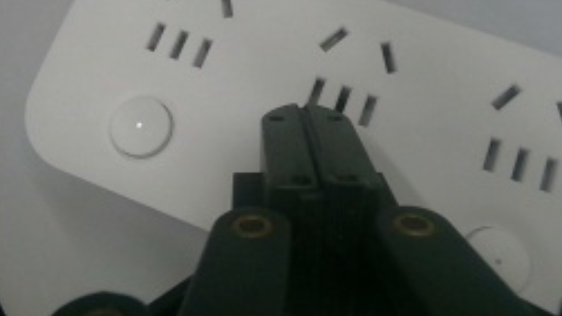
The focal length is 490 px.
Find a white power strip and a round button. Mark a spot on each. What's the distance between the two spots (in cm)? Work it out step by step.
White power strip: at (556, 155), depth ≈ 10.9 cm
Round button: at (142, 119), depth ≈ 11.6 cm
Difference in the image plane ≈ 9.5 cm
Depth difference = 11.6 − 10.9 = 0.7 cm
Total distance = √(difference in the image plane² + depth difference²) = √(9.5² + 0.7²) = 9.5 cm
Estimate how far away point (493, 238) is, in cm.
10.5
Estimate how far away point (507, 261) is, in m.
0.104
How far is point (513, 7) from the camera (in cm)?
15.1
